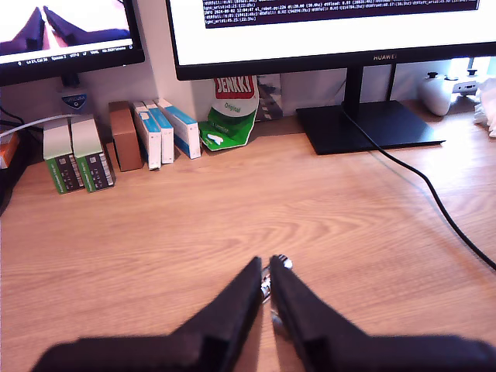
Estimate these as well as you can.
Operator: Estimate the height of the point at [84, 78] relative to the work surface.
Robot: Around 97 mm
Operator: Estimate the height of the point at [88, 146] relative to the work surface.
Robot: Around 50 mm
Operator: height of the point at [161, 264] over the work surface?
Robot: Around 0 mm
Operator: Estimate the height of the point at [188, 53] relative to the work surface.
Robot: Around 139 mm
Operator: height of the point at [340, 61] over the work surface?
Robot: Around 118 mm
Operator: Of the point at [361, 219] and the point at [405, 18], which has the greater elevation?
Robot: The point at [405, 18]
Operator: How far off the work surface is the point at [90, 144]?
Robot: Around 50 mm
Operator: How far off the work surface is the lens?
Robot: Around 219 mm
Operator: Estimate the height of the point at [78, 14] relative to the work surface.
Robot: Around 189 mm
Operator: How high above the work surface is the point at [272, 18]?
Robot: Around 173 mm
